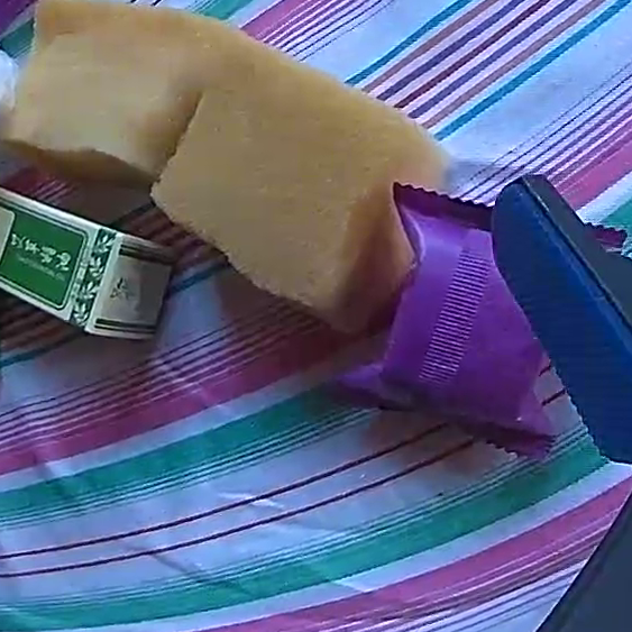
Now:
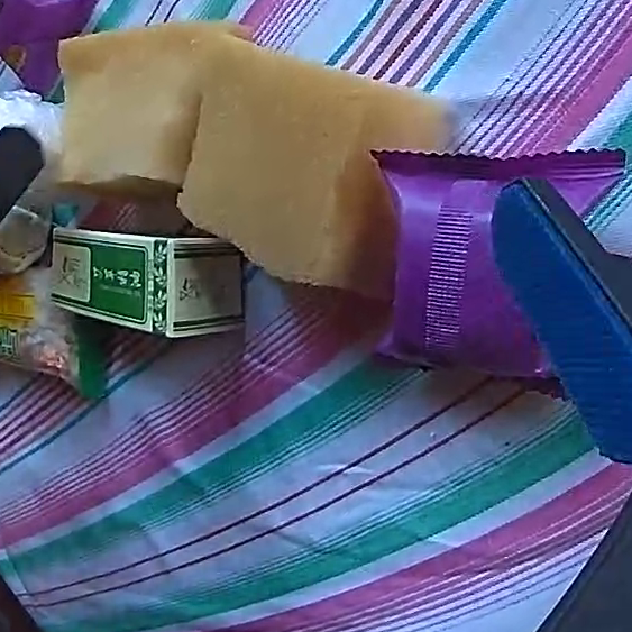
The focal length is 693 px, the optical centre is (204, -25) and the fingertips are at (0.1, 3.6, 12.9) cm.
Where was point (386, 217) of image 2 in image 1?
[393, 251]
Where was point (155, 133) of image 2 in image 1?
[135, 115]
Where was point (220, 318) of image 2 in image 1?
[138, 324]
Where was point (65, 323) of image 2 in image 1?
out of view
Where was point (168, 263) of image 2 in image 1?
[111, 256]
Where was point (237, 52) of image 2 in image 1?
[256, 56]
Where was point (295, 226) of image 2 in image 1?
[296, 241]
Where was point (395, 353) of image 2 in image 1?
[375, 384]
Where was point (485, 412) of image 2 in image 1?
[426, 460]
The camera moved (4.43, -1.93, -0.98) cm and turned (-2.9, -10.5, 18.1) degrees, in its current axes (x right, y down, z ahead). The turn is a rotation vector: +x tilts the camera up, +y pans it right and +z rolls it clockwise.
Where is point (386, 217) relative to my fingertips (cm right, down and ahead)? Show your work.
Same point in image 1: (393, 251)
Lens distortion: significant, but it mostly cancels in the depth
Without the rotation = (393, 251) rotated by (2.9, 10.5, -18.1) degrees = (610, 135)
Shift in x = 610 − 386 = 224 px
Pixels from centre = 610 − 204 = 406 px
Depth = (focal length × move right − pixels from centre × move ahead) / shift = (693 × 4.43 − 406 × (-0.98)) / 224 = (3069.99 − (-397.88)) / 224 = 3467.87 / 224 = 15.5 cm
Right of the camera ≈ 4.4 cm
Down from the camera ≈ 5.8 cm
Offset = (right, down, depth) − fingertips = (4.4, 5.8, 15.5) − (0.1, 3.6, 12.9) = (4.3, 2.2, 2.6) cm
If I closed now, would that point be between the fingertips? no
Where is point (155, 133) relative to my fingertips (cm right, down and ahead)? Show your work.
Same point in image 1: (135, 115)
Lens distortion: small
Without the rotation = (135, 115) rotated by (2.9, 10.5, -18.1) degrees = (302, 74)
Shift in x = 302 − 155 = 147 px
Pixels from centre = 302 − 204 = 98 px
Depth = (focal length × move right − pixels from centre × move ahead) / shift = (693 × 4.43 − 98 × (-0.98)) / 147 = (3069.99 − (-96.04)) / 147 = 3166.03 / 147 = 21.5 cm
Right of the camera = (x − centre x) × depth / focal length = (155 − 204) × 21.5 / 693 = -1.5 cm
Down from the camera = (y − centre y) × depth / focal length = (133 − (-25)) × 21.5 / 693 = 4.9 cm
Offset = (right, down, depth) − fingertips = (-1.5, 4.9, 21.5) − (0.1, 3.6, 12.9) = (-1.6, 1.3, 8.6) cm
If I closed now, would that point be between the fingertips? no
